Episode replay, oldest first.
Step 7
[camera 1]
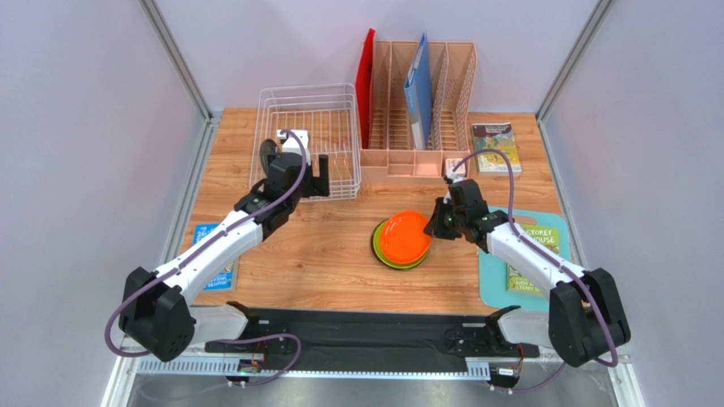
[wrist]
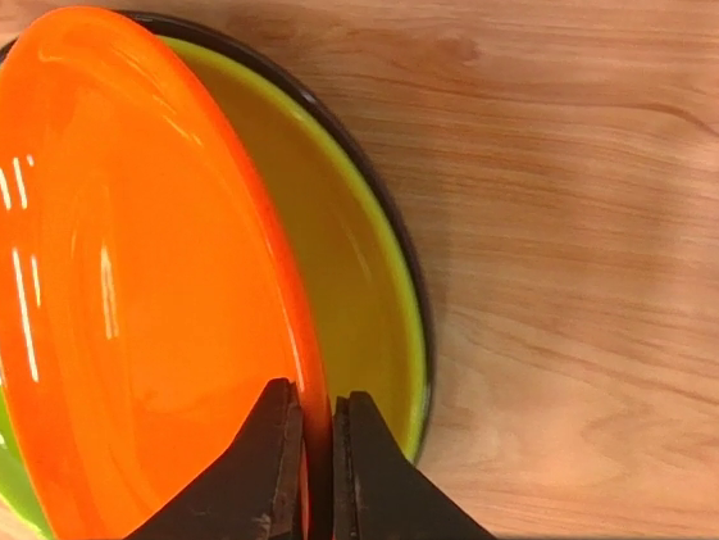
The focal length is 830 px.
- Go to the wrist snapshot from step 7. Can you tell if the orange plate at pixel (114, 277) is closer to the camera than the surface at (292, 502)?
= nope
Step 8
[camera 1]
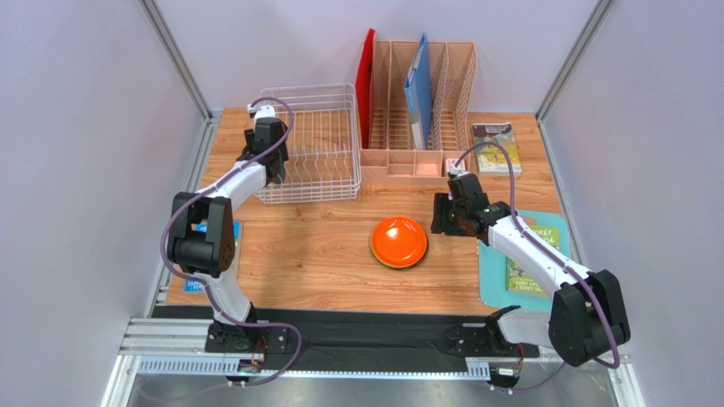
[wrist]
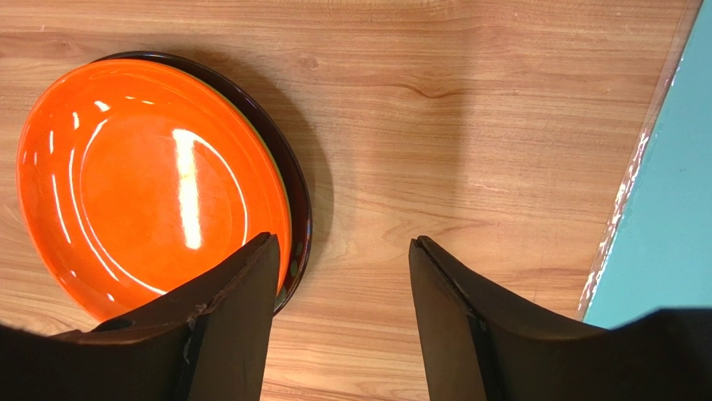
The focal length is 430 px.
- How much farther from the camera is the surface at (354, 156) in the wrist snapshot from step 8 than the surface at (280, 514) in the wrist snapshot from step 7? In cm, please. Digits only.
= 12.7
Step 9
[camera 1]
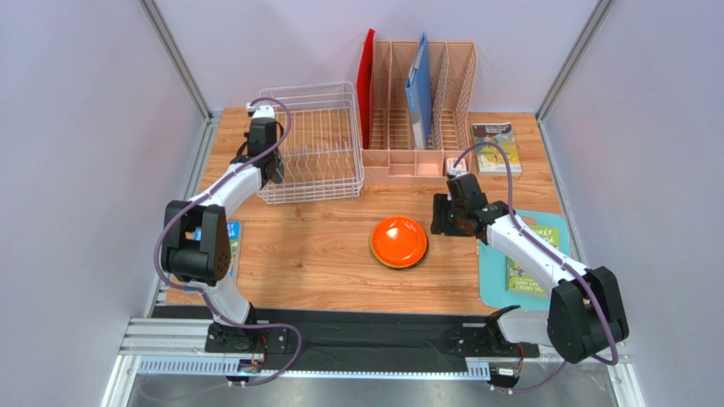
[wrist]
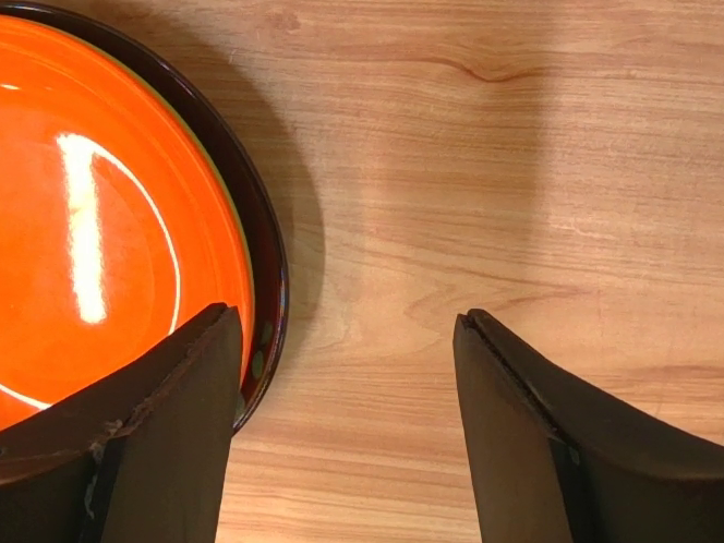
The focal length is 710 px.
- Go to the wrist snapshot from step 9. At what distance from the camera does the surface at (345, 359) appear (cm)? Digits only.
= 23.2
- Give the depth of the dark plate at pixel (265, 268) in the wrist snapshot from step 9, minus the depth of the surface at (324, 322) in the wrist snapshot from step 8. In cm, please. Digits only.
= -5.1
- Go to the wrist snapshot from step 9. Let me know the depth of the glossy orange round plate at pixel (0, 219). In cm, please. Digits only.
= 21.9
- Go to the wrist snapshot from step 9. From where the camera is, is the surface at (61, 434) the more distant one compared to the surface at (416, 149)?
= nope
